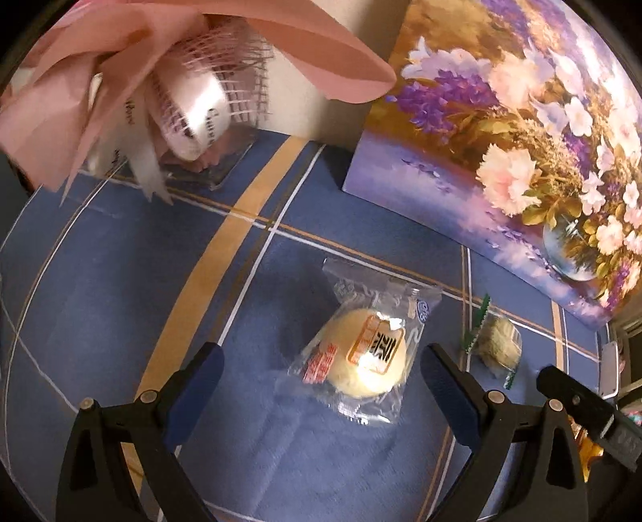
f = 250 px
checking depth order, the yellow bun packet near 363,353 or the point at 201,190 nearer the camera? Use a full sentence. Between the yellow bun packet near 363,353 and the point at 201,190, the lens is nearest to the yellow bun packet near 363,353.
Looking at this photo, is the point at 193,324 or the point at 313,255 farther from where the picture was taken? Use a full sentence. Ranking the point at 193,324 and the point at 313,255 by depth, the farther comes out as the point at 313,255.
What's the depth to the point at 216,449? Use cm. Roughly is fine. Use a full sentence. The range from the camera to the point at 216,449 is 12 cm.
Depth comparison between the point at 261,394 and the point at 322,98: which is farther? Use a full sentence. Of the point at 261,394 and the point at 322,98, the camera is farther from the point at 322,98.
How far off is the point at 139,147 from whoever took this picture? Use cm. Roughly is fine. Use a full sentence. The camera sees the point at 139,147 at a depth of 12 cm.
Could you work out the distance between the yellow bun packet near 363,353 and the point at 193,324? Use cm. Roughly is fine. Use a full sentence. The distance from the yellow bun packet near 363,353 to the point at 193,324 is 12 cm.
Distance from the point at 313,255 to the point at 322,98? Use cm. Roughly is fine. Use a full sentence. The direct distance between the point at 322,98 and the point at 313,255 works out to 19 cm.
